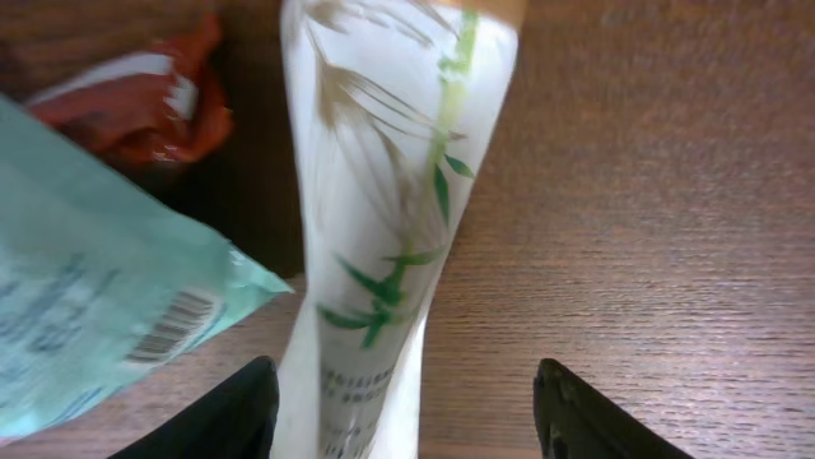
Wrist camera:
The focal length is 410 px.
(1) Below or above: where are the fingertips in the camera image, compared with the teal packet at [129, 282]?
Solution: below
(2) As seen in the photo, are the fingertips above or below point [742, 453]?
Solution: above
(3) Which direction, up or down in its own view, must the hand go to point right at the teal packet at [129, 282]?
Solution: up
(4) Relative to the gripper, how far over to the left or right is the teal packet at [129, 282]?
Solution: left by 6.5cm
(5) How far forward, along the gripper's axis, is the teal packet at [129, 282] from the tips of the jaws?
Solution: 1.1cm
